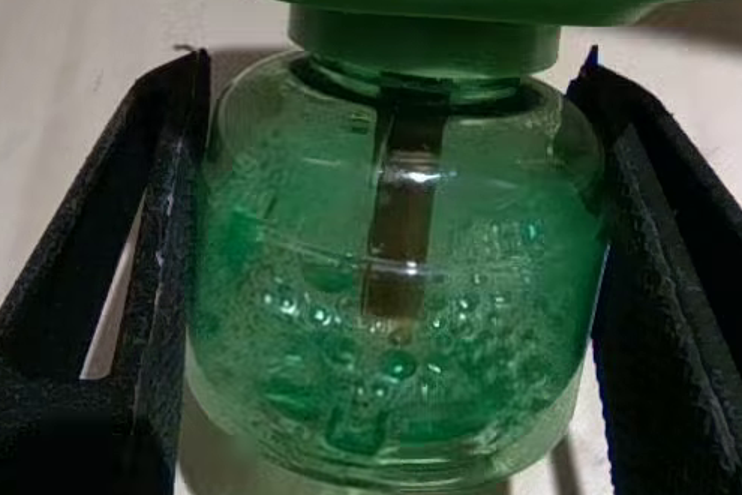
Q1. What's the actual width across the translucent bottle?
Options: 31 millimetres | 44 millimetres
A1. 44 millimetres

